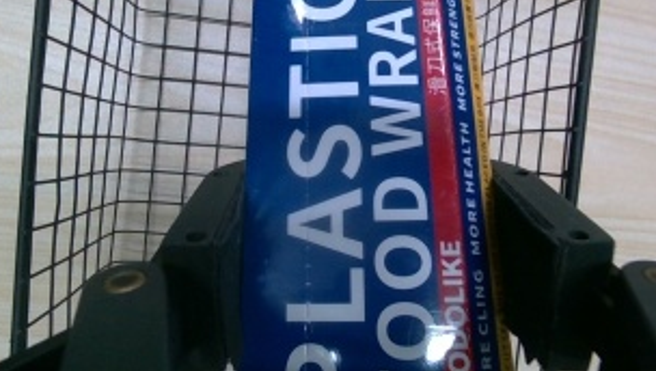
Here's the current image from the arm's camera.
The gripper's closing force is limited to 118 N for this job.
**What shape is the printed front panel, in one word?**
Rectangular

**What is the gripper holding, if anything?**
A blue plastic food wrap box

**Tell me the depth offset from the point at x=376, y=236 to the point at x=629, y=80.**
14.0 cm.

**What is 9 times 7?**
It's 63

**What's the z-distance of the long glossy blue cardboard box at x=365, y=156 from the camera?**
8.0 cm.

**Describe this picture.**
A dark gripper is around a blue box of plastic food wrap above a black wire basket on a light wood-look surface.

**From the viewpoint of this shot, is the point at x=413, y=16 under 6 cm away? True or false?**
False.

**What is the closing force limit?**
The closing force limit is 118 N.

